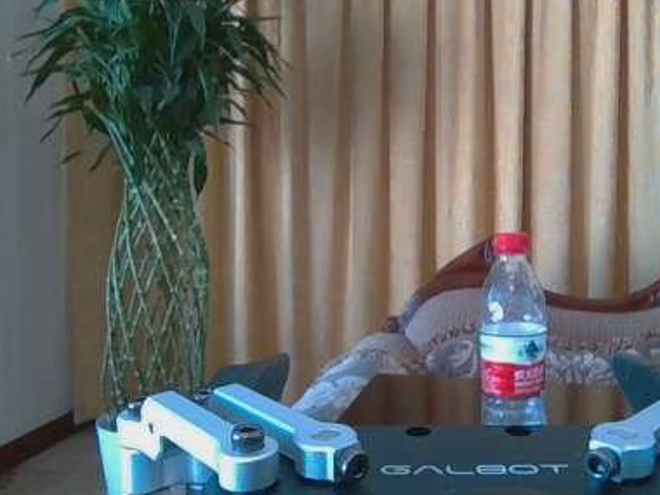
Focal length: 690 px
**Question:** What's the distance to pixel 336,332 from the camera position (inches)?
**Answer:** 108.2 inches

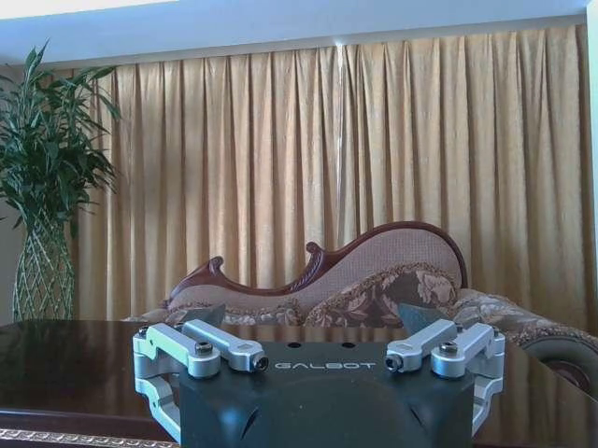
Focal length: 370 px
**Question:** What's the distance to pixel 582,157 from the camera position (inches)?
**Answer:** 91.4 inches

